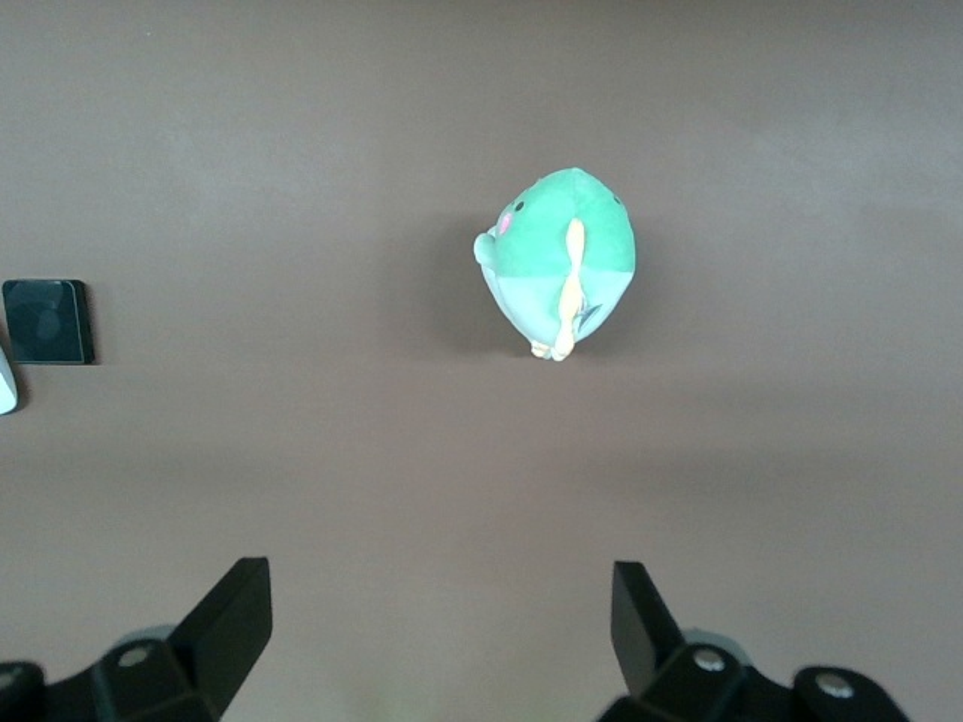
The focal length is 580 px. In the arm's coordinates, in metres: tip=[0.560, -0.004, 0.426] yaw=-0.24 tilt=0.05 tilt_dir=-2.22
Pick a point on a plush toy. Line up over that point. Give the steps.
Plush toy: pixel (557, 256)
Going straight down, the gripper lands at: (478, 354)
Gap right in the image ≈ 0.059 m
Gap up in the image ≈ 0.093 m
Image right, in the arm's axes = (cos(yaw), sin(yaw)) = (cos(-0.24), sin(-0.24)) = (0.971, -0.238)
Image up, in the arm's axes = (-sin(yaw), cos(yaw)) = (0.238, 0.971)
Move = gap right · image right + gap up · image up = 0.059 · (0.971, -0.238) + 0.093 · (0.238, 0.971) = (0.079, 0.076) m
Target = tip + move = (0.560, -0.004) + (0.079, 0.076) = (0.639, 0.072) m
Length of the move = √(0.079² + 0.076²) = 0.110 m
Lined up already (within 0.02 m)? 0.110 ≥ 0.02, so no
